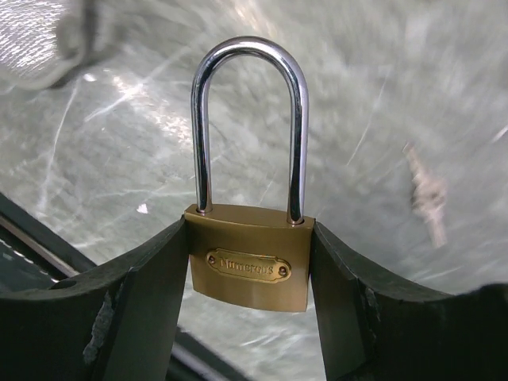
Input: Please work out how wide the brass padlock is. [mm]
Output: 46 millimeters
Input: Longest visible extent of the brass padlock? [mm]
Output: 112 millimeters
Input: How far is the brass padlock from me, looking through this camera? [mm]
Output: 133 millimeters
